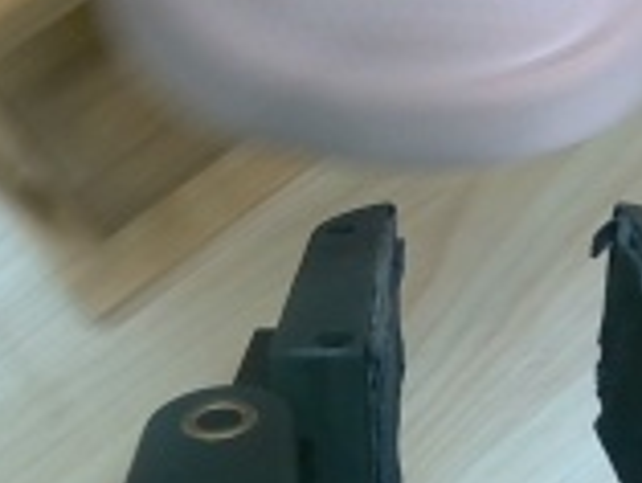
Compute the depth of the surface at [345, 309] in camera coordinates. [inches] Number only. 3.6
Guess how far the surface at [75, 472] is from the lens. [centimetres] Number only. 31.4
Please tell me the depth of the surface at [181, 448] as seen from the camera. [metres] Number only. 0.075
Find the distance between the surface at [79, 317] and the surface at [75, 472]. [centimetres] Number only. 5.4
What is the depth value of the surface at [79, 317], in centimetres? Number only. 32.5
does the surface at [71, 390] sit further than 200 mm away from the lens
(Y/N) Y.
